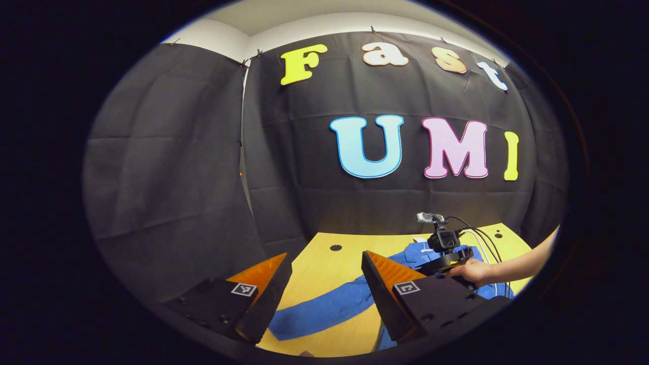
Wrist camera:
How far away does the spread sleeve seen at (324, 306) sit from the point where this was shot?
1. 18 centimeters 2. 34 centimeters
2.
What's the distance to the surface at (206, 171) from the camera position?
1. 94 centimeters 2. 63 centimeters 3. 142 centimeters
2.
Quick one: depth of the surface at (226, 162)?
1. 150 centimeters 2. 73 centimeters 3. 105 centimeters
2.
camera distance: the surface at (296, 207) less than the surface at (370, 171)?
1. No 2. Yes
1.
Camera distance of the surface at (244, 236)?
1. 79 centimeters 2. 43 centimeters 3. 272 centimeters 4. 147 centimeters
1.
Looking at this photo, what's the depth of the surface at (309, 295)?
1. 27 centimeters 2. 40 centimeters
2.
